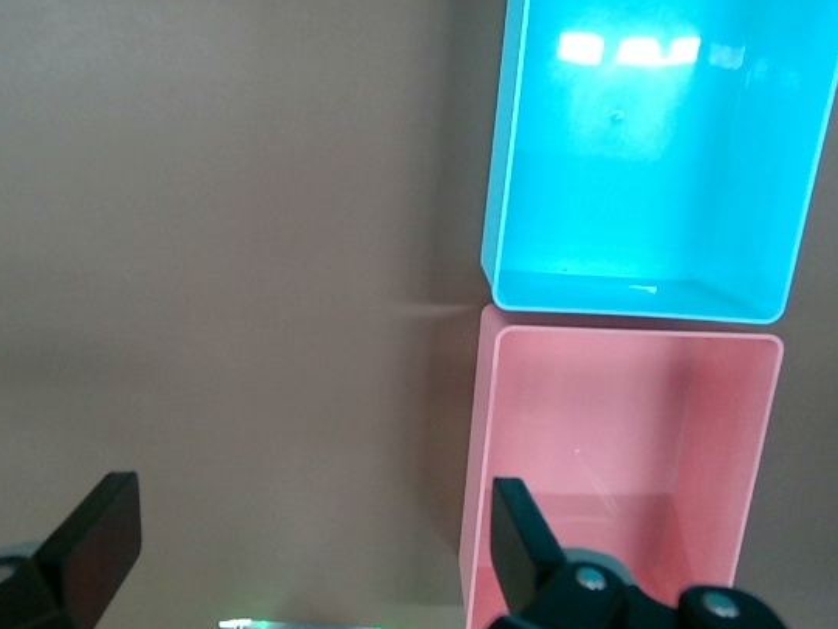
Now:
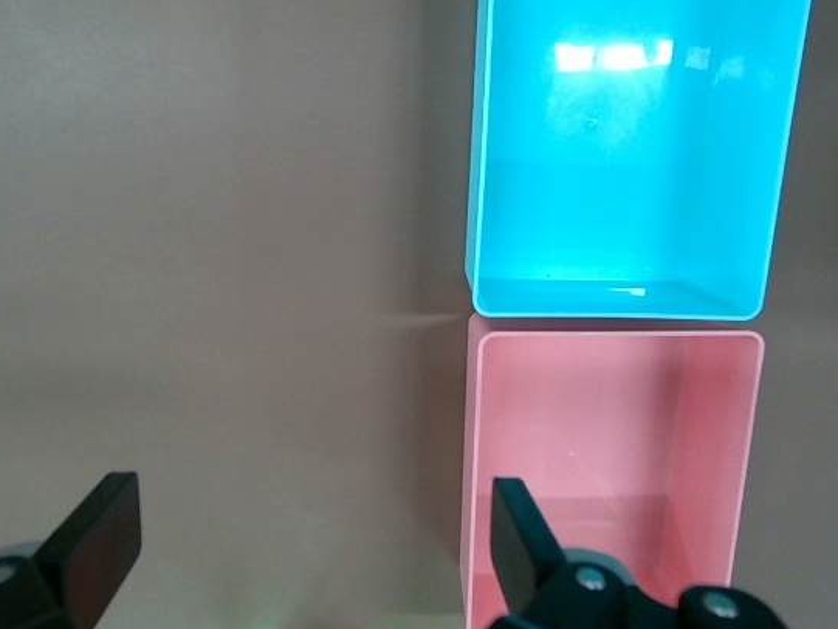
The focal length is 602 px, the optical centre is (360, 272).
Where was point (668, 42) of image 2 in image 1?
[695, 39]
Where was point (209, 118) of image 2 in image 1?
[225, 93]
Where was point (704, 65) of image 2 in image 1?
[735, 64]
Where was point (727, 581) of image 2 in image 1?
[729, 582]
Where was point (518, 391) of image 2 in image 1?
[528, 385]
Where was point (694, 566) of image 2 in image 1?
[696, 565]
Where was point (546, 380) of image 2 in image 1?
[556, 376]
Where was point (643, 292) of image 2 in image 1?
[659, 289]
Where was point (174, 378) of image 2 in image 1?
[177, 361]
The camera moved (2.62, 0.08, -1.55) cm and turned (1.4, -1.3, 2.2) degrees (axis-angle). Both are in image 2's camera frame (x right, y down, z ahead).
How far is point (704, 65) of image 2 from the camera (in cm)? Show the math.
In image 1: (735, 64)
Lens distortion: small
With the camera's turn undone = (735, 64) rotated by (-1.4, 1.3, -2.2) degrees = (743, 63)
Shift in x = 743 - 704 = 39 px
Pixels from centre = 743 - 360 = 383 px
Depth = (focal length * move right - pixels from centre * move ahead) / shift = (602 * 2.62 - 383 * (-1.55)) / 39 = (1577.24 - (-593.65)) / 39 = 2170.89 / 39 = 55.7 cm
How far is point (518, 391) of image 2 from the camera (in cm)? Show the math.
In image 1: (528, 385)
Lens distortion: small
With the camera's turn undone = (528, 385) rotated by (-1.4, 1.3, -2.2) degrees = (548, 394)
Shift in x = 548 - 518 = 30 px
Pixels from centre = 548 - 360 = 188 px
Depth = (focal length * move right - pixels from centre * move ahead) / shift = (602 * 2.62 - 188 * (-1.55)) / 30 = (1577.24 - (-291.4)) / 30 = 1868.64 / 30 = 62.3 cm
